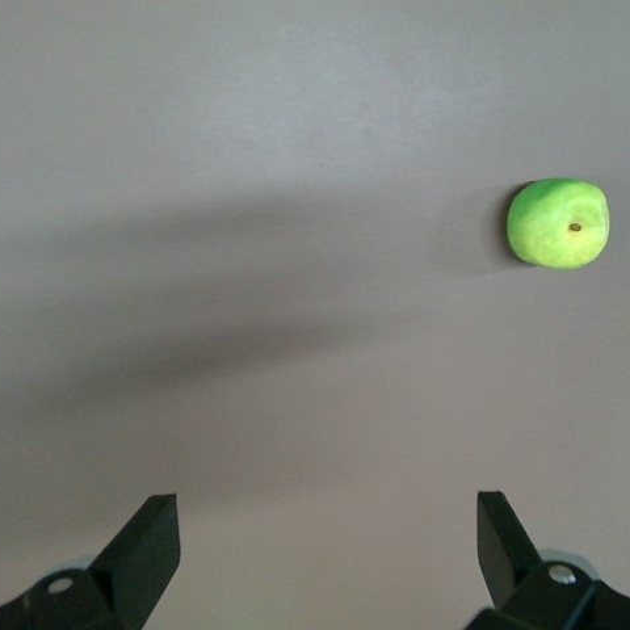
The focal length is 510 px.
How far should the end effector advance along its axis to be level with the green apple? Answer in a sentence.
Answer:
Depth-wise, along the approach, the green apple lies in front of the fingers by 26.2 centimeters.
Does reaching the green apple mean moving the hand left or right? Answer in a sentence.
Answer:
To center on the green apple, the arm must translate right.
To line the tool tip up with the green apple, do you move up or down in the image? Answer in a sentence.
Answer:
In the camera picture, the vertical way to aim at the green apple is up.
